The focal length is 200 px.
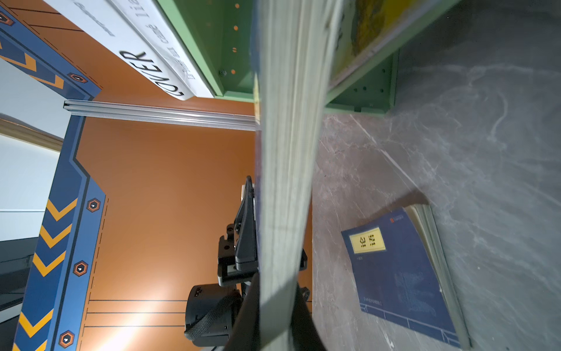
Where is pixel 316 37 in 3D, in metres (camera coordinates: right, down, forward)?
(0.010, -0.028, 0.044)

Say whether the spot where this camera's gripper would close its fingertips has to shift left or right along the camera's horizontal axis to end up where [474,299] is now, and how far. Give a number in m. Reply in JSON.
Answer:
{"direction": "right", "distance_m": 0.190}

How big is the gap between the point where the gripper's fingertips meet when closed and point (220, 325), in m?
0.212

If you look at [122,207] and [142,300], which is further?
[122,207]

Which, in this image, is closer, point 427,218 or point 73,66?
point 427,218

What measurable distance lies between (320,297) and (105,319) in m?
0.708

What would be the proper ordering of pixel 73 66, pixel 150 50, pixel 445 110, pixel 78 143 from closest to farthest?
1. pixel 150 50
2. pixel 445 110
3. pixel 73 66
4. pixel 78 143

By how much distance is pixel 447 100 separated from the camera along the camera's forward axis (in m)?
0.224

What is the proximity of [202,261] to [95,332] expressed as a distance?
379mm

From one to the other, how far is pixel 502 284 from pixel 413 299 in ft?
0.318

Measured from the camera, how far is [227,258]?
0.759ft

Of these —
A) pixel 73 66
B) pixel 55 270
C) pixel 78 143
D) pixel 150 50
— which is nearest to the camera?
pixel 150 50

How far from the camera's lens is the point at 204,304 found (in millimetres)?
254

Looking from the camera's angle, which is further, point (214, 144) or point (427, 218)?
point (214, 144)

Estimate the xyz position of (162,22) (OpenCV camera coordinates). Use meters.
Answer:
(-0.075, -0.093, 0.132)

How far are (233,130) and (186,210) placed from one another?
0.347 meters

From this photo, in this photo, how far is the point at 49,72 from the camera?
59.1 cm

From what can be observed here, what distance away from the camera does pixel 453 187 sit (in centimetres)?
21.2

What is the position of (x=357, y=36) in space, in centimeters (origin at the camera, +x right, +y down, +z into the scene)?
(6.9, -10.4, 16.3)

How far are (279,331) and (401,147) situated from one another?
30.3cm

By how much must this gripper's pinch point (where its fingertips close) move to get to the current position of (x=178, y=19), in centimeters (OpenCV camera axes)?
(-6.2, -14.5, 3.7)

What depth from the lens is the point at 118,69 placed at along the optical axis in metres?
0.568

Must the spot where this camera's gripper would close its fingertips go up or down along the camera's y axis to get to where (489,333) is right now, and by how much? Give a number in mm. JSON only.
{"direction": "down", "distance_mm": 83}

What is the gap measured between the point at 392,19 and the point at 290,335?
163 mm

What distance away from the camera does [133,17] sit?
12.7cm

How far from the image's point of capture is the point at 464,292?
19.5cm

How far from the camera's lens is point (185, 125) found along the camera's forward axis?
0.799m
